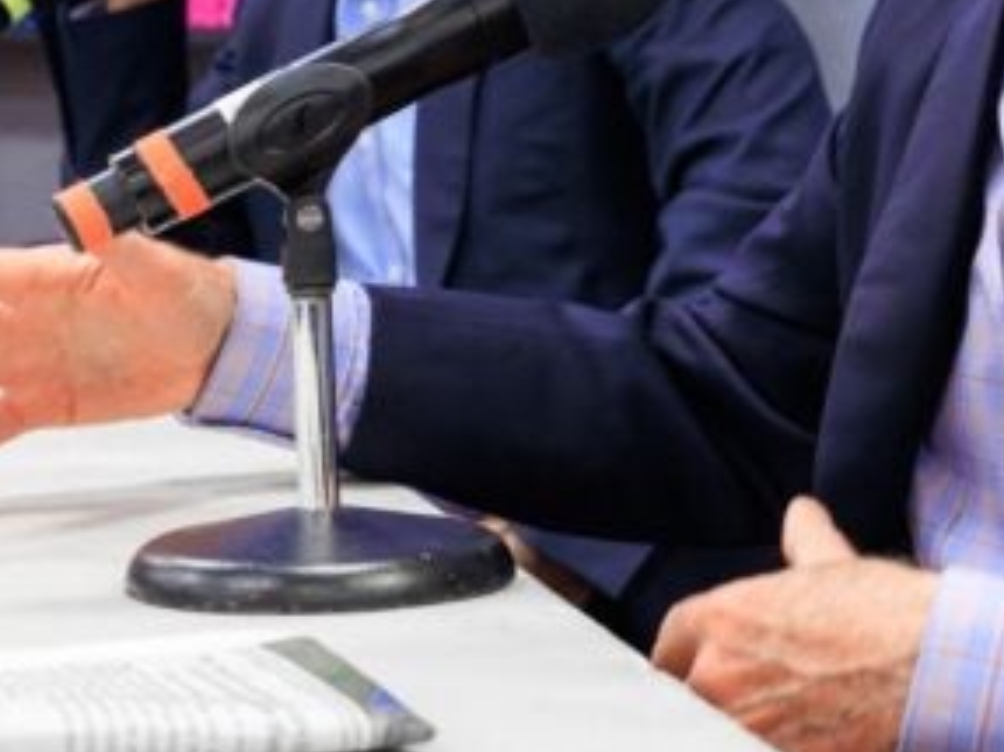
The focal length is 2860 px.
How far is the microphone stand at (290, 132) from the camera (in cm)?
126.3
